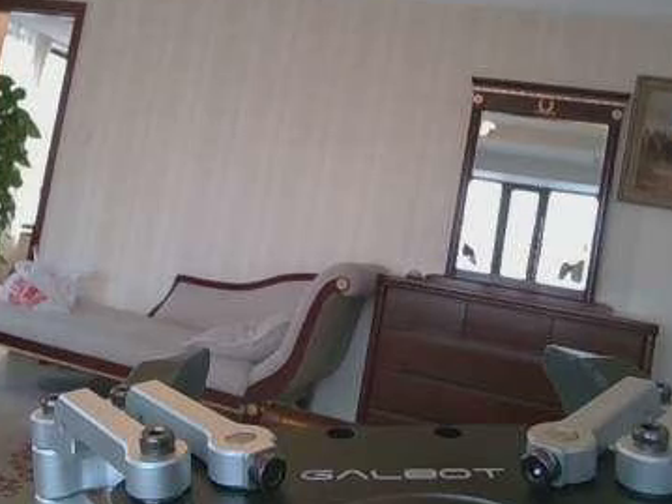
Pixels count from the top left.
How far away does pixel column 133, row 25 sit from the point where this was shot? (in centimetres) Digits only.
411.5
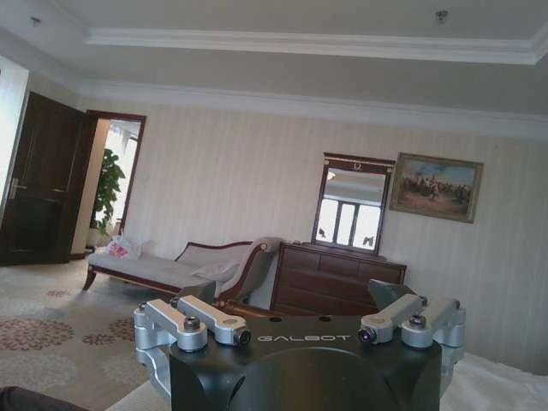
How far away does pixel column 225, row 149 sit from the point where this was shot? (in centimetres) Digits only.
394.6
